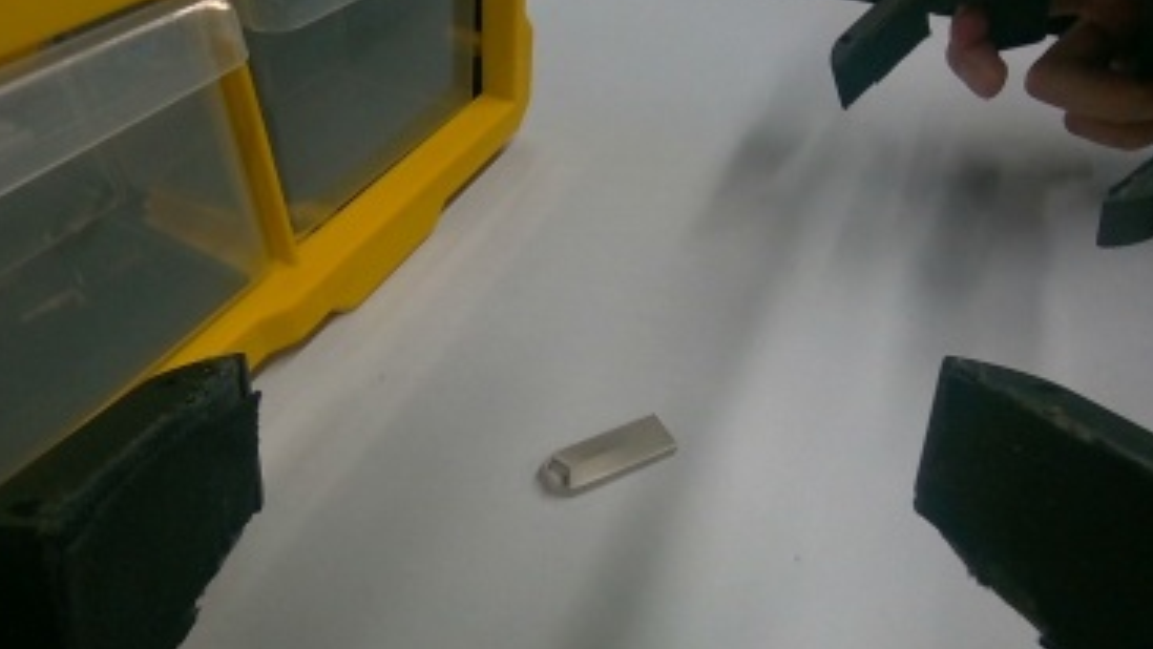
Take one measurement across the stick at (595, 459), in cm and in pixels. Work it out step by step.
Real size ≈ 3.9 cm
Opposite edges: (544, 482), (665, 430)
Apparent size = √((665 - 544)² + (482 - 430)²) = 132 px
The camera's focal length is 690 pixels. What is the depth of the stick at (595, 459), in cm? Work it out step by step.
Distance from the camera = focal length · real size / apparent size = 690 · 3.9 / 132 = 20.4 cm
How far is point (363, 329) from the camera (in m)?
0.226
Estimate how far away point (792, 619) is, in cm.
16.7
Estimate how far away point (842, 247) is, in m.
0.264
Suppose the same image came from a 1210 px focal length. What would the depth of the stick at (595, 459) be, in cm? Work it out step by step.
Distance from the camera = focal length · real size / apparent size = 1210 · 3.9 / 132 = 35.8 cm
